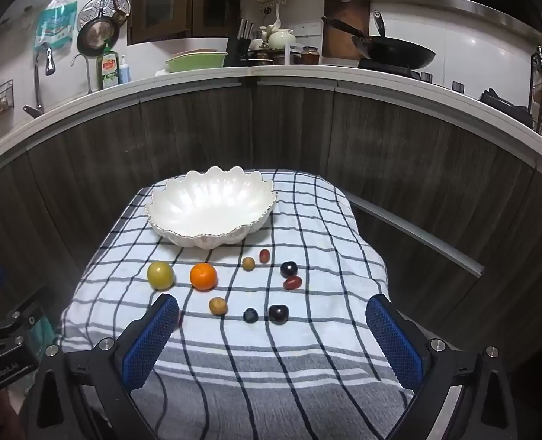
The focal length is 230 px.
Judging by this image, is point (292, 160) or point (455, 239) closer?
point (455, 239)

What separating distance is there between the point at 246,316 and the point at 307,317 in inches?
3.44

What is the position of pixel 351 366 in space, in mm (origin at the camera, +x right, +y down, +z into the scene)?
(101, 183, 231)

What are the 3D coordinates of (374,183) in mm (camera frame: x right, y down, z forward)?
(301, -109, 614)

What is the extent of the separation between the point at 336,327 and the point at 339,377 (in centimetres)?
7.2

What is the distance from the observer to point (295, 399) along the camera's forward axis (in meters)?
0.208

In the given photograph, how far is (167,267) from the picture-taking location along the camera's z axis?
1.130 feet

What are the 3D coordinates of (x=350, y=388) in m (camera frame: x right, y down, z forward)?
(0.096, 0.201, 0.208)

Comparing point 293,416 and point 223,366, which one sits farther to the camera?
point 223,366

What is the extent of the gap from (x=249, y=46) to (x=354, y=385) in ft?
5.010

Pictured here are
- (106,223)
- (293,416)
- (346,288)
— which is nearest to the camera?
(293,416)

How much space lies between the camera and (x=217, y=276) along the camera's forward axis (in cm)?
35.6

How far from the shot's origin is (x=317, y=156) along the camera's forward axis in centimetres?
73.1

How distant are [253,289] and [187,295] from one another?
109mm

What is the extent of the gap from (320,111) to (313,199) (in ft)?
0.978

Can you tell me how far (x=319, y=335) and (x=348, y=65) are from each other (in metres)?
1.221

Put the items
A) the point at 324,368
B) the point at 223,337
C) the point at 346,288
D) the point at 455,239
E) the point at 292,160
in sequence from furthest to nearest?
the point at 292,160, the point at 455,239, the point at 346,288, the point at 223,337, the point at 324,368

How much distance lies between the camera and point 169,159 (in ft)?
2.382

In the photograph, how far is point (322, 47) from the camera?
0.986 m

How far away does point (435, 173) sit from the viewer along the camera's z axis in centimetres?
45.8

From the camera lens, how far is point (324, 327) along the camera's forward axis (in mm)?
283

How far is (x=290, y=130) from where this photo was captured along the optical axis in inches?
30.20

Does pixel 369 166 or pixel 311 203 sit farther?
pixel 369 166
